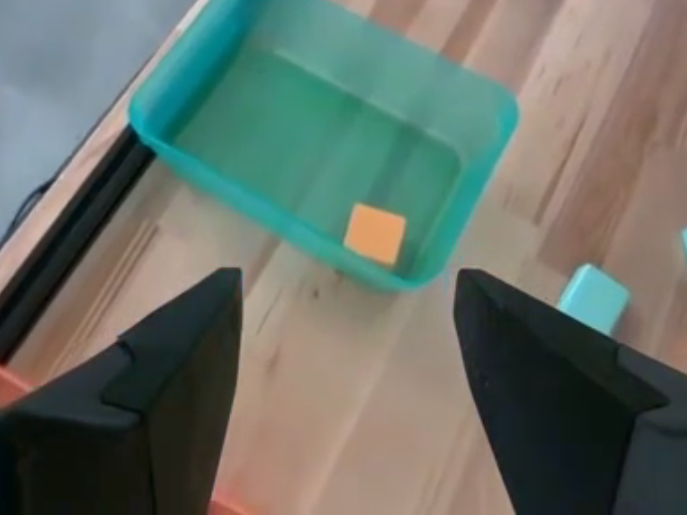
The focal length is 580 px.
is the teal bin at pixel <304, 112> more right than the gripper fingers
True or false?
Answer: False.
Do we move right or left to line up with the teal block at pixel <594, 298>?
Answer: right
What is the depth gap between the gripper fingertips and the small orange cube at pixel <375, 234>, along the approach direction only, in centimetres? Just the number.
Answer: 20.3
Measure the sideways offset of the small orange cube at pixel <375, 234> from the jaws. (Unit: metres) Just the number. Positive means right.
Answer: +0.028
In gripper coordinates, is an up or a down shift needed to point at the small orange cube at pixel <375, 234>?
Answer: down
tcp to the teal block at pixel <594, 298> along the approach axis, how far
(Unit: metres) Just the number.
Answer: 0.194
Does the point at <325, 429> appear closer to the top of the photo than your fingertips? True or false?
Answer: False.
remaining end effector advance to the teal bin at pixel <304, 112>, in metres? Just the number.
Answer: 0.281
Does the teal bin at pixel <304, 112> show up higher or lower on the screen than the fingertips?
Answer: Higher.
